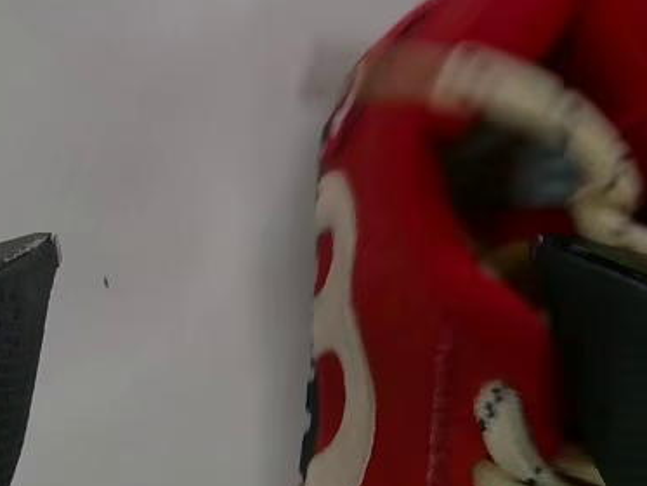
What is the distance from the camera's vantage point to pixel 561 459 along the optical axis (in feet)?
0.299

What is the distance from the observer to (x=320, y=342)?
12.6cm

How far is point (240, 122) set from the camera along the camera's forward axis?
149 mm

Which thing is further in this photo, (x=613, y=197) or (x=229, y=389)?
(x=229, y=389)

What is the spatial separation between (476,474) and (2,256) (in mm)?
67

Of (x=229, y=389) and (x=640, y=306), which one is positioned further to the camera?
(x=229, y=389)

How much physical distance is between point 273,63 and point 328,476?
8.6 centimetres

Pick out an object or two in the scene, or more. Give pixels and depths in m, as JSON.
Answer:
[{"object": "loose red shoe", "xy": [439, 380], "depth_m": 0.093}]

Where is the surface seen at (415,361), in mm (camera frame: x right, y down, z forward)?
(12, 16, 96)

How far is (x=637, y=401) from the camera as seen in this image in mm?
79

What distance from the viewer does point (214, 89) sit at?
14.8 centimetres

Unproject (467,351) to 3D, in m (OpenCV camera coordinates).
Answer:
(0.018, 0.014, 0.091)

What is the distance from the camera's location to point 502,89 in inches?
3.66

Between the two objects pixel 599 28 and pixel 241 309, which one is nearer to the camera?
pixel 599 28

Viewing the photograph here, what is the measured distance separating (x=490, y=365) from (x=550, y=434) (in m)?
0.011

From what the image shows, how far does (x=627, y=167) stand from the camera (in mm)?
96

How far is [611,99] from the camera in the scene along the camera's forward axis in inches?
3.89

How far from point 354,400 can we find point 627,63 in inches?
2.48
